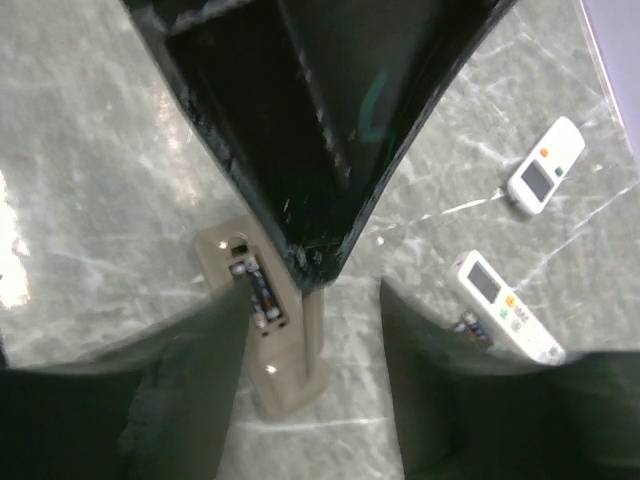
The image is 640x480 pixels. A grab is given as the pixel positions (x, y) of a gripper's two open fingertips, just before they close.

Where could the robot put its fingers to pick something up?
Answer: [[520, 136], [558, 193]]

